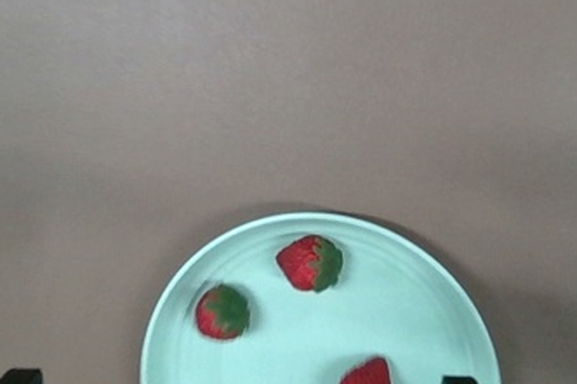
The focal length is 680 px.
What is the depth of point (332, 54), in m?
0.37
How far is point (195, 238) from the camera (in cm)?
39.8
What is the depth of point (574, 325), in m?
0.37
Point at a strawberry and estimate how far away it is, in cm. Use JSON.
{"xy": [308, 259], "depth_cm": 35.5}
